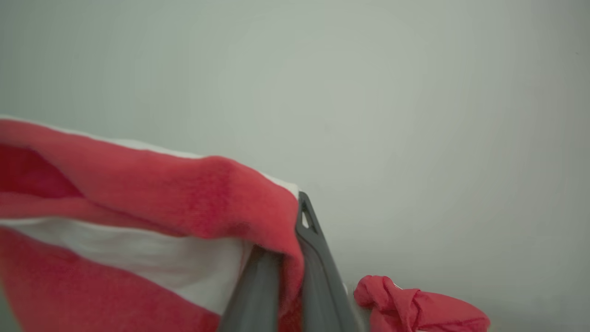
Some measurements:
Identify whichever of pixel (x=431, y=217) and pixel (x=305, y=73) lies farther from the camera.
pixel (x=431, y=217)
does pixel (x=260, y=14) sit further than 800 millimetres away from the lens
Write 1 for yes and 0 for no.
0
Range to pixel (x=79, y=116)?
617 millimetres
Given 400 millimetres, is pixel (x=415, y=125) nearer the camera than that? Write 1 for yes and 0 for no.
0
